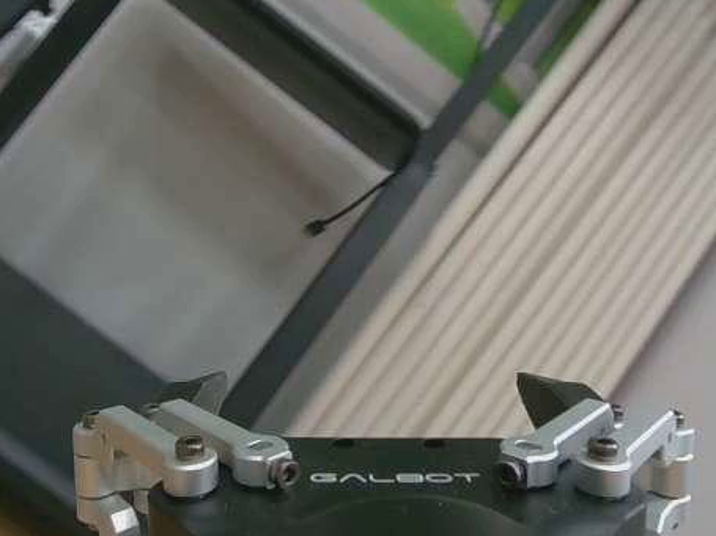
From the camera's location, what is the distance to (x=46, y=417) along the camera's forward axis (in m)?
0.638

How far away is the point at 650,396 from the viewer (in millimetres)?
910

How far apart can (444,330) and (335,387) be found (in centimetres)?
17.9

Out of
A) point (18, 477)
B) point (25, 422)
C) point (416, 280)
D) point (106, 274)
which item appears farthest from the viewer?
point (106, 274)

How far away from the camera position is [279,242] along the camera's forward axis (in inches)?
40.62

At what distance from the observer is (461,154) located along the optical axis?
105.9 cm

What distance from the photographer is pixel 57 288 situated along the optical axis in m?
0.993

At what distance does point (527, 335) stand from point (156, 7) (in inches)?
31.16

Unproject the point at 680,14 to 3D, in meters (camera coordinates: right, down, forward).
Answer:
(0.498, -0.392, 0.941)

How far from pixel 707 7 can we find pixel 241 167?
77.7cm

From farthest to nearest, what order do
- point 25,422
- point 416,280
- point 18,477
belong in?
point 416,280, point 25,422, point 18,477

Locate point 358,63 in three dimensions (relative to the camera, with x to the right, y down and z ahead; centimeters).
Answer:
(0.0, -34.6, 102.8)

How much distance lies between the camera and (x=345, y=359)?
91.5 cm

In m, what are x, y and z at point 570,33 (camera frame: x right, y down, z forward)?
(0.367, -0.406, 1.055)

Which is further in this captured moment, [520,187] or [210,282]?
[210,282]

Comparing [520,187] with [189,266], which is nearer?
[520,187]

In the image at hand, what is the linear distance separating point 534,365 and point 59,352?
0.664m

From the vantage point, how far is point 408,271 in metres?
0.924

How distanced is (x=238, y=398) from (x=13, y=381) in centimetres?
24.1

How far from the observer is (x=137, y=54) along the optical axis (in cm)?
98.9

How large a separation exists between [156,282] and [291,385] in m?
0.281

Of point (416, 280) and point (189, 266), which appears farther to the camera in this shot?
point (189, 266)

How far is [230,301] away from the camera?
1028 millimetres
